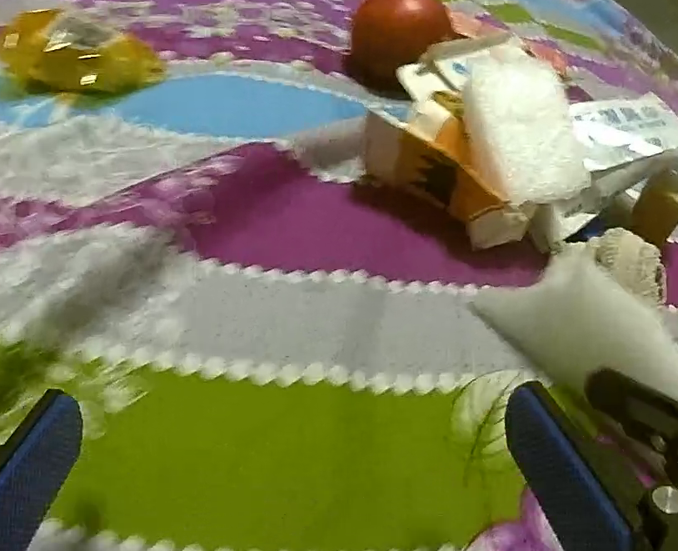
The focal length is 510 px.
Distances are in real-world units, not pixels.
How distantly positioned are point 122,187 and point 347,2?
0.290 meters

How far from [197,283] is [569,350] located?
0.146 meters

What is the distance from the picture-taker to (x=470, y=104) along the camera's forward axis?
0.240m

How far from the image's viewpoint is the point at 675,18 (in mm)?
853

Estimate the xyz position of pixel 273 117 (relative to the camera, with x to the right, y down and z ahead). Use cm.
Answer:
(-3.3, -8.2, 25.4)

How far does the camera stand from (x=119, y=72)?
0.243 meters

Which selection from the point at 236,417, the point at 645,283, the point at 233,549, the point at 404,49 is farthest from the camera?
the point at 404,49

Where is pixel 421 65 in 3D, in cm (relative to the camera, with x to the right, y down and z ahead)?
(5.2, -12.7, 29.0)

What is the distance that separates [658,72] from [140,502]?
2.292 feet

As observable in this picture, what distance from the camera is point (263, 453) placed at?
0.152 metres

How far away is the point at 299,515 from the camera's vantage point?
14.3 cm

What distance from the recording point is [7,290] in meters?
0.150

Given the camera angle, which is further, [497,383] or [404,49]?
[404,49]

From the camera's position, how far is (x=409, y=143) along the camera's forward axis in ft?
0.735

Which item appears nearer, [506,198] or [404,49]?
[506,198]

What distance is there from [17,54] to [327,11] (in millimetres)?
237

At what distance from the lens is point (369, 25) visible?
307 mm

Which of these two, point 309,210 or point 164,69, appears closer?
point 309,210

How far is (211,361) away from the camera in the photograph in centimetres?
16.5

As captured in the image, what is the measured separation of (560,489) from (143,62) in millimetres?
274

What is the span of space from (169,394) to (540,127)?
8.10 inches

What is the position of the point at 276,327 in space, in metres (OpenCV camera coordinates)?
(-0.021, 0.018, 0.176)

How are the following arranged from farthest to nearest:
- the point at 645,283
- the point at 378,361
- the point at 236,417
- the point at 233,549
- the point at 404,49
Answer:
the point at 404,49
the point at 645,283
the point at 378,361
the point at 236,417
the point at 233,549
